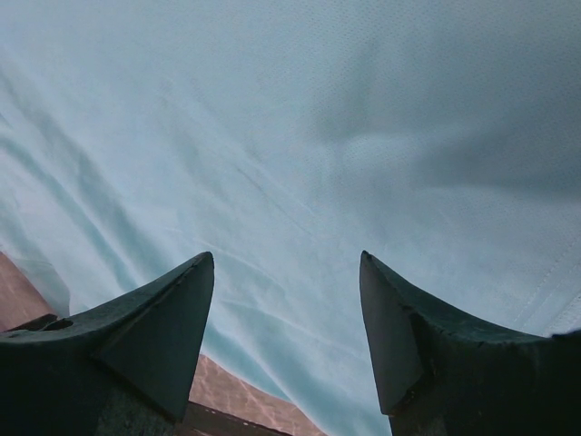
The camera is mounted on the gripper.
Point (22, 124) sits 27.9 cm from the camera.
Between the teal cloth near (290, 118) and point (523, 34), the one closer to the camera is point (523, 34).
Comparing point (50, 228) and point (117, 72), the smaller distance from the camera belongs to point (117, 72).
As for point (31, 87) and point (251, 362), the farther away is point (251, 362).
From the lens, point (340, 28) is about 14.7 cm away.
The vector from point (31, 87) to point (50, 228) has a length of 16.4 cm.
